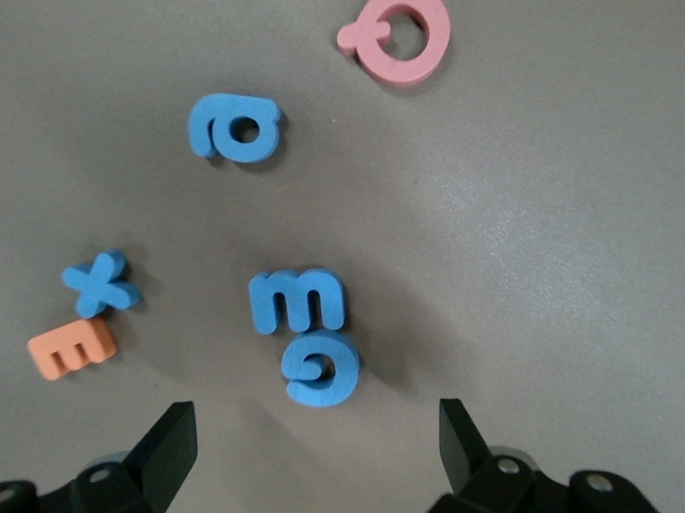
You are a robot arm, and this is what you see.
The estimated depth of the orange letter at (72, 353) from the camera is 0.172 metres.
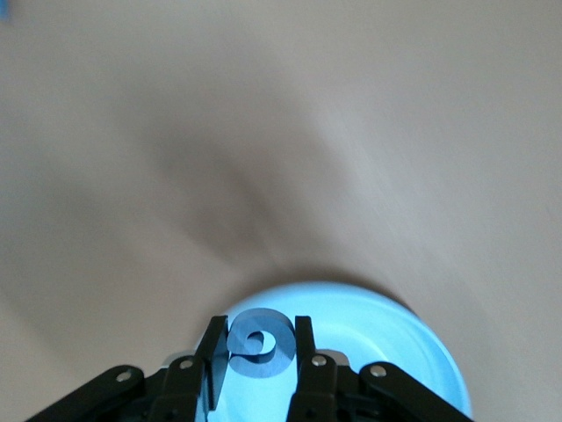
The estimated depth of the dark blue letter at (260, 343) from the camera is 0.150 metres.
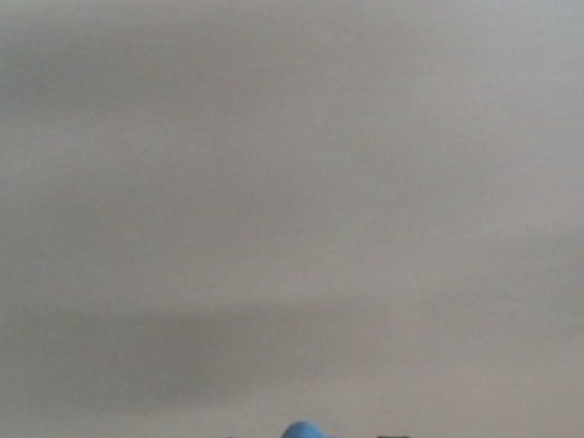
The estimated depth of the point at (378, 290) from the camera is 0.247 metres.
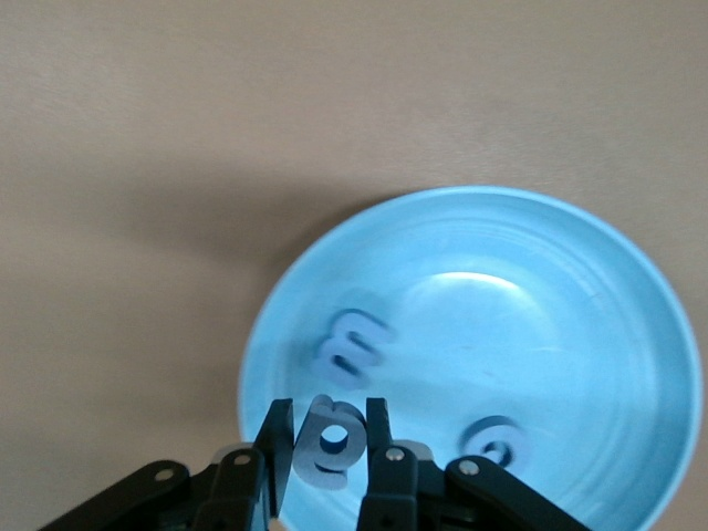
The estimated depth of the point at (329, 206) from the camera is 0.196 metres.
